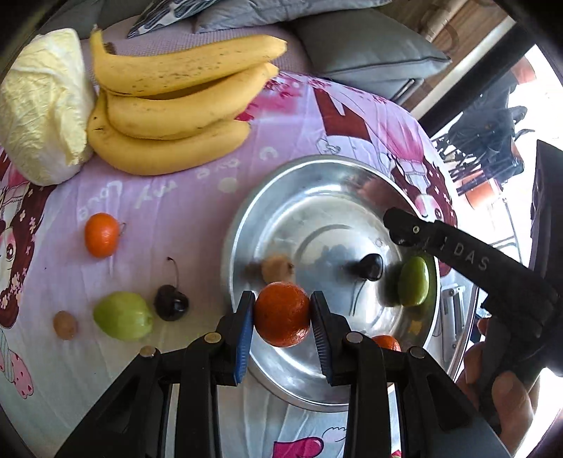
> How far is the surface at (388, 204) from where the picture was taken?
22.2 cm.
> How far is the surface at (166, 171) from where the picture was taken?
17.6 cm.
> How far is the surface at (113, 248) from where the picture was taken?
13.7 cm.
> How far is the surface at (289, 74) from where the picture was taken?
28.6 cm.
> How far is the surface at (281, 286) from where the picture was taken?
12.2 cm.
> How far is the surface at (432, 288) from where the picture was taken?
20.0 cm.
